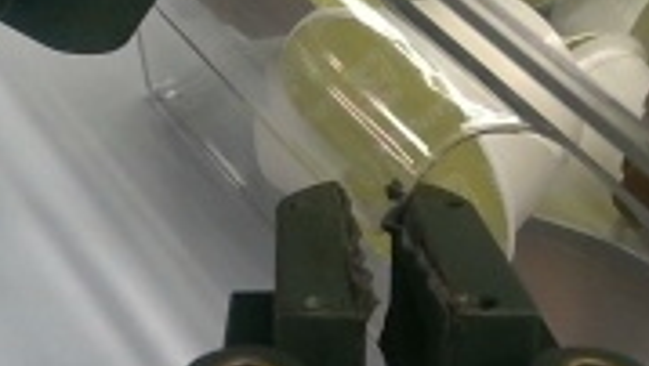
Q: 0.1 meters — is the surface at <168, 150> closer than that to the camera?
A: no
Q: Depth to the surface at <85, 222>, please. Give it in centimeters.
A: 20 centimeters
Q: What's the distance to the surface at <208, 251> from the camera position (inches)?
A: 8 inches
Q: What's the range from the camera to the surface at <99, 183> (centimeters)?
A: 21 centimeters
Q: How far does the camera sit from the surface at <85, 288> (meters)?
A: 0.19 meters
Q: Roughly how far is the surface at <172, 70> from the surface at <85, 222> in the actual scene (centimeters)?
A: 5 centimeters
